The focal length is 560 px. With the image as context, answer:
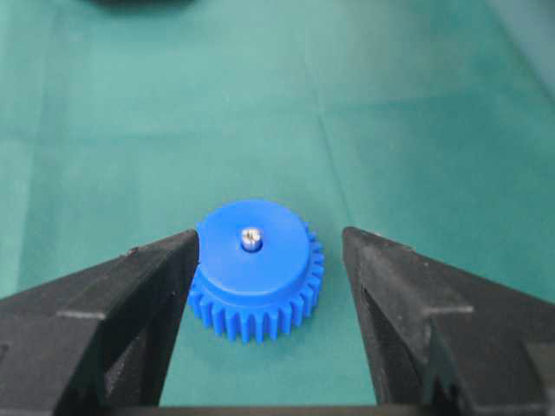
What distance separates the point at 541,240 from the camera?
1.206 feet

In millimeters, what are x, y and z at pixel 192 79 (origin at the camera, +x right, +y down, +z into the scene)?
(-69, -115, 473)

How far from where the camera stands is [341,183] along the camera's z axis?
396 mm

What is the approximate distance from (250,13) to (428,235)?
0.968 feet

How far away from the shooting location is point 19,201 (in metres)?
0.39

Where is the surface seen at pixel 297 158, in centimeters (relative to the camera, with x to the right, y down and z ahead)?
(1.7, -4.2, 41.2)

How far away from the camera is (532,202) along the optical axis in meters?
0.39

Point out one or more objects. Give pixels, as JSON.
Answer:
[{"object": "gear", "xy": [257, 269]}]

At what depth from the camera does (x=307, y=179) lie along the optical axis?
39.9 cm

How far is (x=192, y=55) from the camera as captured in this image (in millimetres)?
494

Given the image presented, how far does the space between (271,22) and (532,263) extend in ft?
1.04

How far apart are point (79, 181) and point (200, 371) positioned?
0.17 metres

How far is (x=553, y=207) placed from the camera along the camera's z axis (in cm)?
38.5

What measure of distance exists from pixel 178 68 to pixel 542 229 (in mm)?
312

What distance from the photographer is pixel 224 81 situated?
47.1 centimetres
